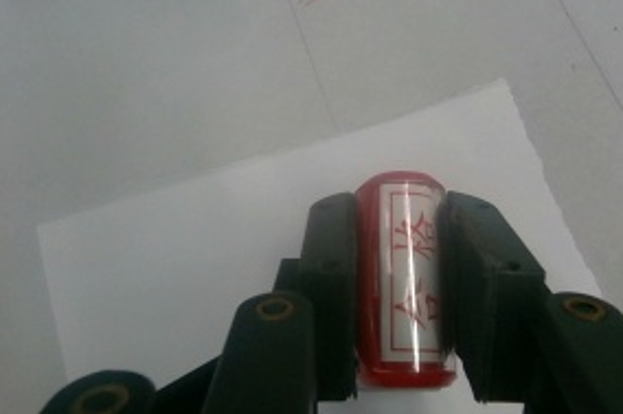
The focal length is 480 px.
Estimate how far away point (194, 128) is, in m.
0.147
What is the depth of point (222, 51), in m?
0.156
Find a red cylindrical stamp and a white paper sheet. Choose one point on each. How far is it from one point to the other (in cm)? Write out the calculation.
Red cylindrical stamp: pixel (404, 355), depth ≈ 8.5 cm
White paper sheet: pixel (159, 257), depth ≈ 13.4 cm
Offset in the image plane ≈ 6.5 cm
Depth offset = 13.4 − 8.5 = 4.9 cm
Total distance = √(offset in the image plane² + depth offset²) = √(6.5² + 4.9²) = 8.1 cm
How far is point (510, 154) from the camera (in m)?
0.148
